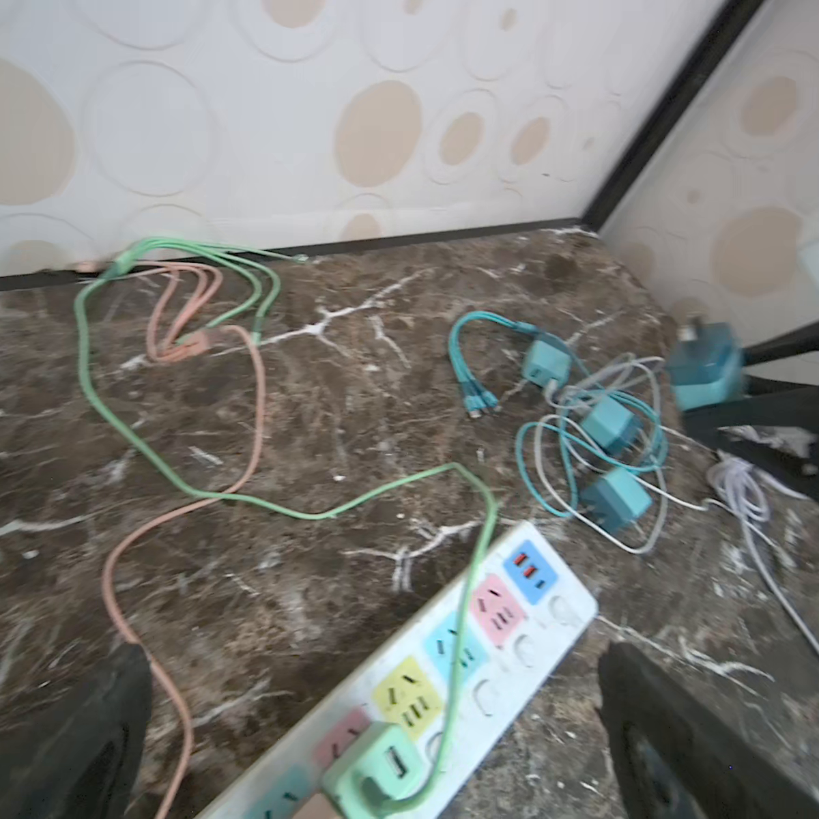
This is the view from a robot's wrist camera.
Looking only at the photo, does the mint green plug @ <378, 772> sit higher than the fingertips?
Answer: no
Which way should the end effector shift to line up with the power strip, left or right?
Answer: right
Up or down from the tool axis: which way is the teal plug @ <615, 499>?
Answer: down
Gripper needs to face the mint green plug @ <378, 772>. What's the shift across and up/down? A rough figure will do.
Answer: 0 centimetres to the right and 15 centimetres down
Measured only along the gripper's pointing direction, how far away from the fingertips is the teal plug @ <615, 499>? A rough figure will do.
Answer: 26 centimetres
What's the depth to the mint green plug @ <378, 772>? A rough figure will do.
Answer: 21 centimetres
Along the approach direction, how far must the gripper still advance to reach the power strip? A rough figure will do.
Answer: 17 centimetres
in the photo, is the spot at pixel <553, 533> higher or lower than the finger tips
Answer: higher
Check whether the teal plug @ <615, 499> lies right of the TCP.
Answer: yes
